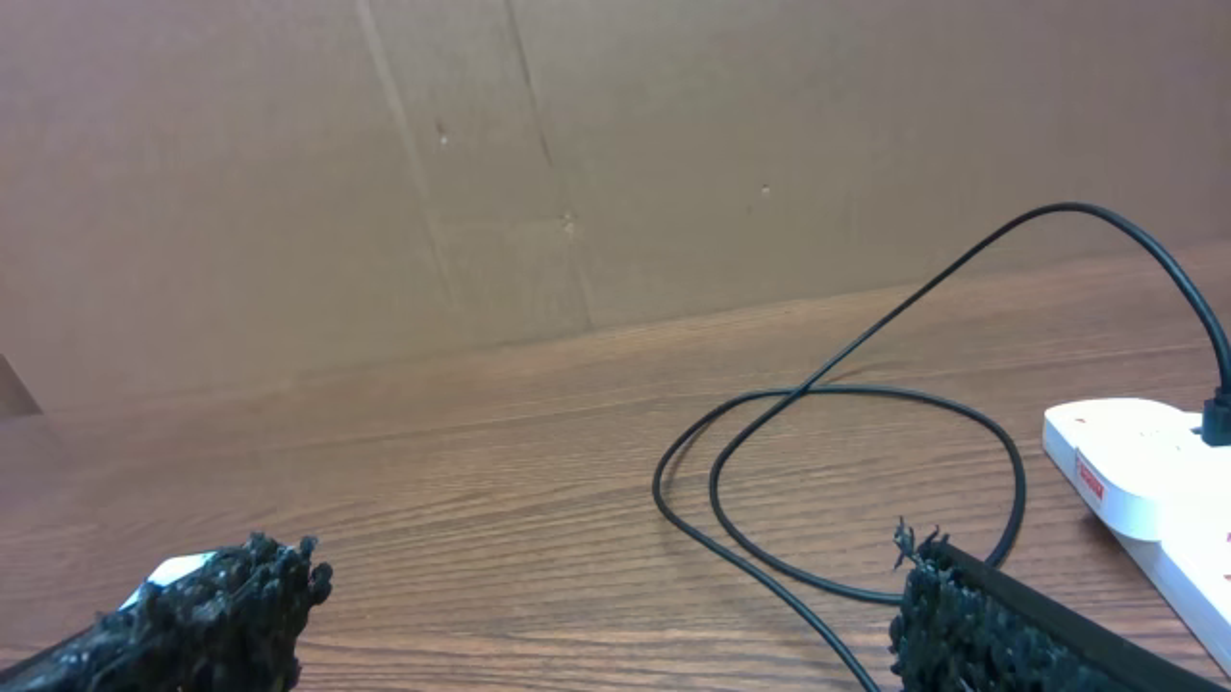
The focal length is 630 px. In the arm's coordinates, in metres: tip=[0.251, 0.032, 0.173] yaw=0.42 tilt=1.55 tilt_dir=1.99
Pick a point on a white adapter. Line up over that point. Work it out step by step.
White adapter: pixel (1147, 473)
Where the gripper would land: below the image
Offset right in the image ≈ 0.200 m
Offset up in the image ≈ 0.144 m
Image right, in the arm's axes = (cos(yaw), sin(yaw)) = (cos(0.42), sin(0.42)) = (0.913, 0.408)
Image up, in the arm's axes = (-sin(yaw), cos(yaw)) = (-0.408, 0.913)
Move = offset right * image right + offset up * image up = 0.200 * (0.913, 0.408) + 0.144 * (-0.408, 0.913) = (0.124, 0.213) m
New position = tip + move = (0.251, 0.032) + (0.124, 0.213) = (0.375, 0.245) m
Distance to move = sqrt(0.124^2 + 0.213^2) = 0.246 m
Already lined up (within 0.02 m)? 0.246 >= 0.02, so no
